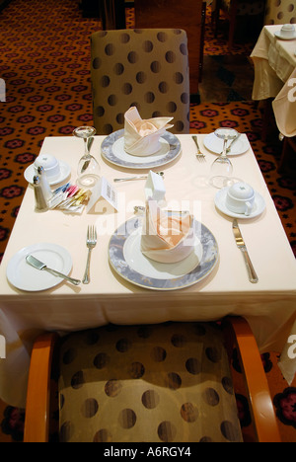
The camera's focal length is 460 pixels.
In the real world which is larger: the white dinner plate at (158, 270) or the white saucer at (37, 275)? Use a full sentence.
Measured along its longest side, the larger of the white dinner plate at (158, 270) and the white saucer at (37, 275) is the white dinner plate.
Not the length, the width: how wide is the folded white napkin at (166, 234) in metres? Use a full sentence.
The span of the folded white napkin at (166, 234) from edge to edge is 0.17 meters.
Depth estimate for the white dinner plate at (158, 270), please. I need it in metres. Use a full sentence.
The photo places the white dinner plate at (158, 270) at a depth of 1.22 meters.
